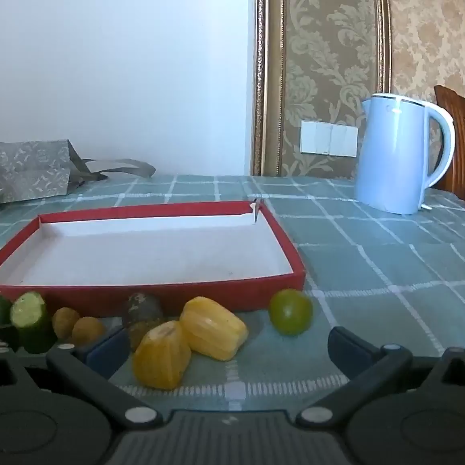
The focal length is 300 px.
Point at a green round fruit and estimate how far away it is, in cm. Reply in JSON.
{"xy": [291, 311], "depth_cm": 21.8}
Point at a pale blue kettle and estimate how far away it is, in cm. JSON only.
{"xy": [401, 153], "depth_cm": 48.5}
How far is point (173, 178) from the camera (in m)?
0.669
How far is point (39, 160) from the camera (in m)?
0.513
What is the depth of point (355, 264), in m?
0.335
